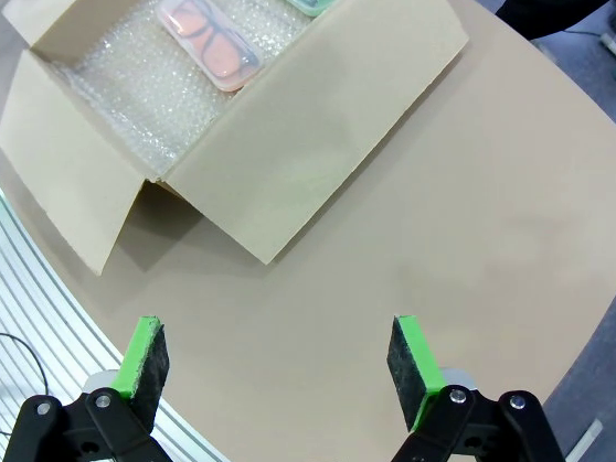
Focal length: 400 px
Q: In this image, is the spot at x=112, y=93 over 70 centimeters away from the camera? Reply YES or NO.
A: NO.
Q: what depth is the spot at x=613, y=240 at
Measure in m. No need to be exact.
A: 0.38 meters.
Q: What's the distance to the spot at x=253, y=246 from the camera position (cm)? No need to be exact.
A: 37 centimeters.
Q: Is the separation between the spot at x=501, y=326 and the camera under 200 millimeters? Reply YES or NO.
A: NO.
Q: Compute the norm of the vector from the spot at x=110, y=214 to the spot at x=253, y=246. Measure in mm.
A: 134 millimeters.
